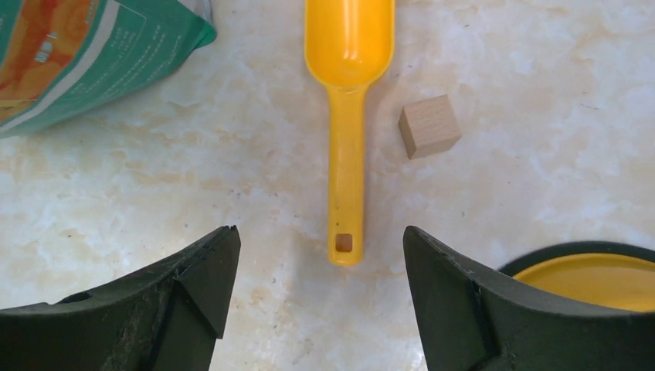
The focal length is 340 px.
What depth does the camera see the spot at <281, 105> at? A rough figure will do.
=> about 26 centimeters
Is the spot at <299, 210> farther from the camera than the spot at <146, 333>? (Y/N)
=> Y
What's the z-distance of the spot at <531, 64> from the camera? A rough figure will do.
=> about 24 centimeters
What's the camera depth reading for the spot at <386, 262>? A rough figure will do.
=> about 23 centimeters
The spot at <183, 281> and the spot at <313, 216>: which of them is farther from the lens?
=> the spot at <313, 216>
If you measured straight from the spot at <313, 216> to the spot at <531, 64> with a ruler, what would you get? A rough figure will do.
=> about 20 centimeters
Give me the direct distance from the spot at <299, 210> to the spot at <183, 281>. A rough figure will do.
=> about 15 centimeters
